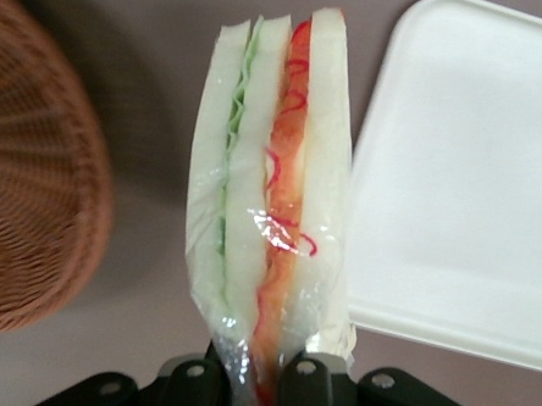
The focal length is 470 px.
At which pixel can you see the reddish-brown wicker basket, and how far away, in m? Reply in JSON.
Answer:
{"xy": [1, 161], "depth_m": 0.368}

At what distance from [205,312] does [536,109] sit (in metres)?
0.28

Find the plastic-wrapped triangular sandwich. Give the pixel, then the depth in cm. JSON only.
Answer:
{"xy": [270, 210], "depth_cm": 13.7}

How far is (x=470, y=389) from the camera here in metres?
0.43

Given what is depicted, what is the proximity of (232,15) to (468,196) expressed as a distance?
213 millimetres

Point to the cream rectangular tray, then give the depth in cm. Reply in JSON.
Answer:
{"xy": [538, 195], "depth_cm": 33.3}

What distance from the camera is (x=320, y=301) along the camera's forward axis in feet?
0.45

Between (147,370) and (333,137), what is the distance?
1.296 feet

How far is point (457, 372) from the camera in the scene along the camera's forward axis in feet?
1.39

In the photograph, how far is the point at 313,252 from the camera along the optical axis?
13.6 centimetres

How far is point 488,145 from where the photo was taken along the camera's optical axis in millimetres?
322

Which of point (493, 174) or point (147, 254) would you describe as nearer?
point (493, 174)

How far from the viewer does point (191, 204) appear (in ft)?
0.49

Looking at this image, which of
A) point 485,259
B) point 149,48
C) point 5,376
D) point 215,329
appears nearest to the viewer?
point 215,329

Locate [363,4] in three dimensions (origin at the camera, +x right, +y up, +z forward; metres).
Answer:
(0.060, 0.129, 0.296)

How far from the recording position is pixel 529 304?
0.38 meters

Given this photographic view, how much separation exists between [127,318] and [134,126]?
18.5 cm

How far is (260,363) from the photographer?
133 millimetres

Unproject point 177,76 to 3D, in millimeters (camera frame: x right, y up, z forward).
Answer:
(-65, 89, 336)

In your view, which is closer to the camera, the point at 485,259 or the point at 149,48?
the point at 149,48
